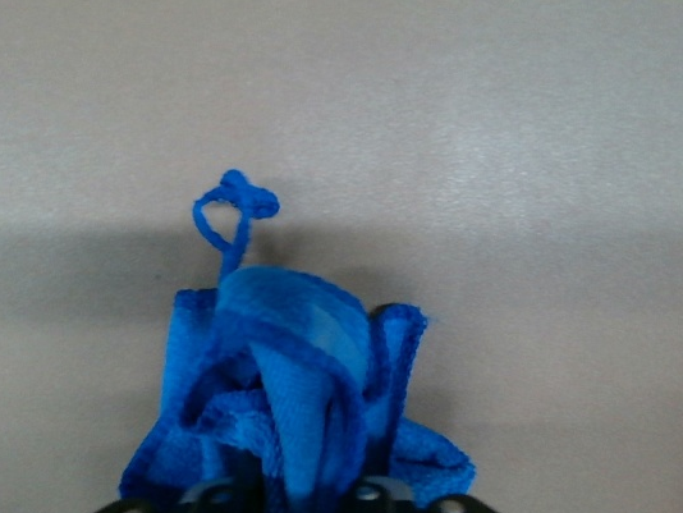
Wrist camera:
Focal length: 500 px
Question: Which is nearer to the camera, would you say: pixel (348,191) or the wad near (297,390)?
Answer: wad near (297,390)

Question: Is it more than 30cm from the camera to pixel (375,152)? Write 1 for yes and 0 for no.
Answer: 0

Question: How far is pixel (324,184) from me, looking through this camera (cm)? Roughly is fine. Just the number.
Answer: 14

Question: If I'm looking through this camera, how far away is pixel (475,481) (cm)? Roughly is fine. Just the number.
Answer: 15

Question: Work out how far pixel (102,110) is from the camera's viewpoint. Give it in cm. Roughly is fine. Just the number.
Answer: 14

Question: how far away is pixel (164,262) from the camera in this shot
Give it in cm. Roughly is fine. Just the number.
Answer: 15

